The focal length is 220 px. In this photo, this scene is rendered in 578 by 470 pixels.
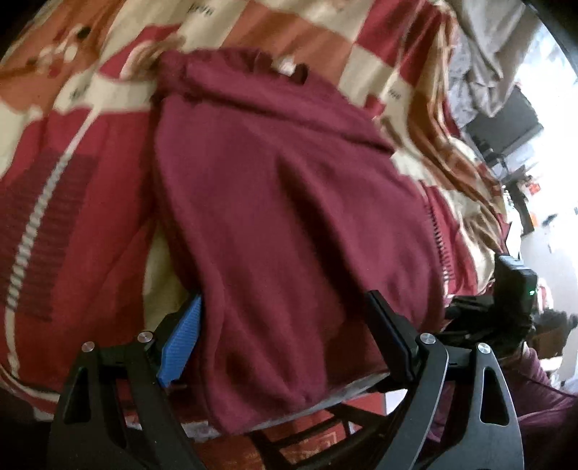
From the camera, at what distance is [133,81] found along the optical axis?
200 millimetres

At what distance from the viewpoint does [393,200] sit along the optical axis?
254mm

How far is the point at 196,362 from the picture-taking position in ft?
0.36

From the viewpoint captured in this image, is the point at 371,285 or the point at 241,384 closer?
the point at 241,384

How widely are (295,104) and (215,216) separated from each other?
22.5 centimetres

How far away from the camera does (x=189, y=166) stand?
158 mm

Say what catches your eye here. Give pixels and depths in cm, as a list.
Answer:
- white label (285, 67): 32.2 cm
- maroon sweater (289, 199): 18.7 cm

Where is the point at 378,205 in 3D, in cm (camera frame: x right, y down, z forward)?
(10.5, -3.6, 23.8)

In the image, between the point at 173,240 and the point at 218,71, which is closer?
the point at 173,240

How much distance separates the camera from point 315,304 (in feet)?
0.55

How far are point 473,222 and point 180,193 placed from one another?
0.58m

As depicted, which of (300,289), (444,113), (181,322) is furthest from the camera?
(444,113)

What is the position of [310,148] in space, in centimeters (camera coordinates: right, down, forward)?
(2.7, -9.9, 23.7)

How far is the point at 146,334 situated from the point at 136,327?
0.06 meters

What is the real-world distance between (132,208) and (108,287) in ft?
0.20

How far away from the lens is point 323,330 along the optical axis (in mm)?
162

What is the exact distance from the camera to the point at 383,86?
1.340ft

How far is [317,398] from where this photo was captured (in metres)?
0.14
